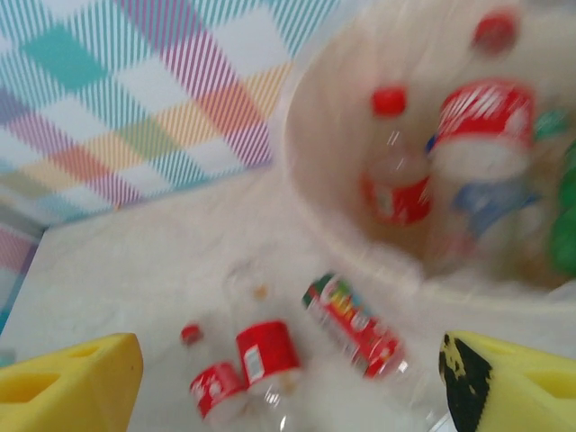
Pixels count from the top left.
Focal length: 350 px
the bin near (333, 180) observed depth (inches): 11.4
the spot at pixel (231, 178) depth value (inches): 27.1
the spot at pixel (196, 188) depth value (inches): 28.2
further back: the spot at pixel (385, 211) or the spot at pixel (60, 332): spot at pixel (60, 332)
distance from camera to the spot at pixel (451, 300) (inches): 5.8
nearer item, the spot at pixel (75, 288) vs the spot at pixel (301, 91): spot at pixel (301, 91)
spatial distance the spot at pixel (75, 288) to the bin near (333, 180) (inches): 25.8
